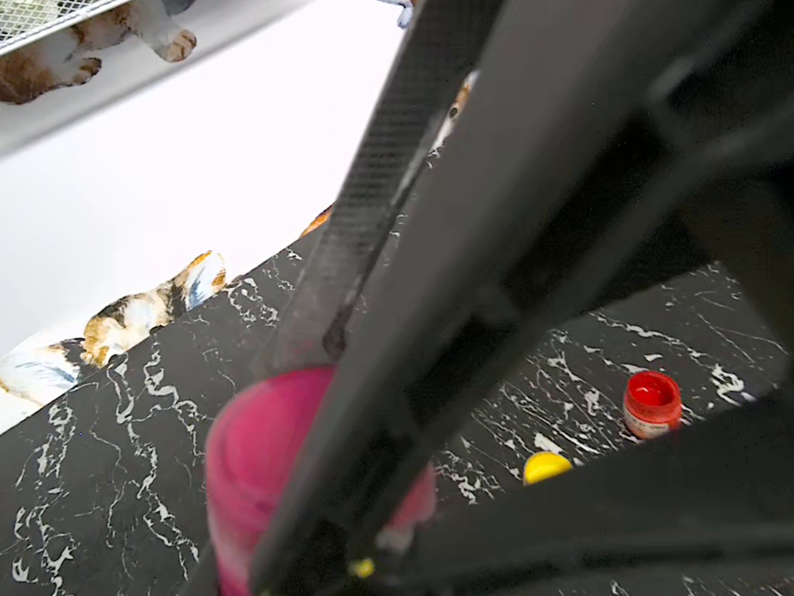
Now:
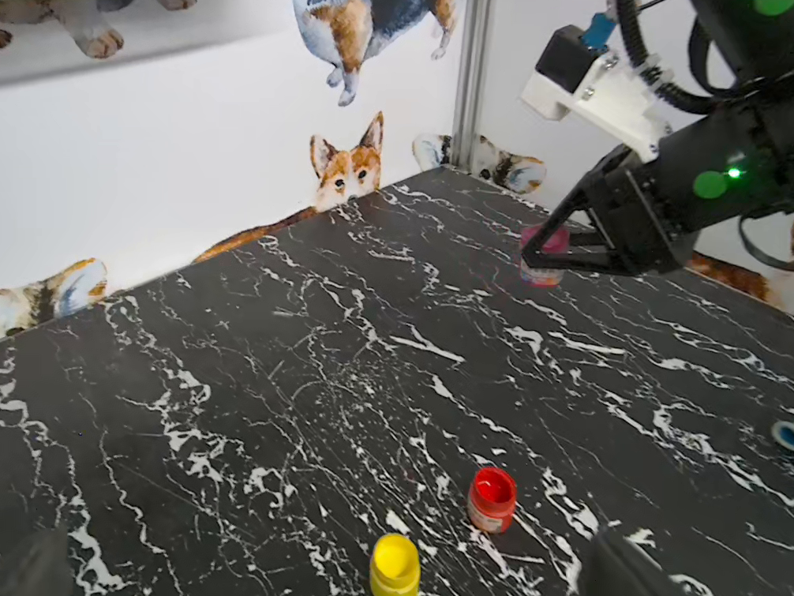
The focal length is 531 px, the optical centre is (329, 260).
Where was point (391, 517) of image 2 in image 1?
[539, 439]
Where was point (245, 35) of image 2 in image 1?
[305, 0]
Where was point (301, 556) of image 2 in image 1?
[449, 487]
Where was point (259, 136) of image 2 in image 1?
[340, 99]
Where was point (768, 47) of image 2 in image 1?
moved
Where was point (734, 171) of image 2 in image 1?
moved
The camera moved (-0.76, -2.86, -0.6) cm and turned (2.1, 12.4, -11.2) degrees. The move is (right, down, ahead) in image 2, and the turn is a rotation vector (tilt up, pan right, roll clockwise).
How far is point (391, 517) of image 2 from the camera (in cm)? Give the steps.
In image 1: (539, 439)
Lens distortion: small, but non-square pixels can throw off triangulation
Estimated depth ~ 40.5 cm
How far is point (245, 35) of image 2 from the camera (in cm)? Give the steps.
In image 1: (305, 0)
Lens distortion: small, but non-square pixels can throw off triangulation
Estimated depth ~ 65.8 cm
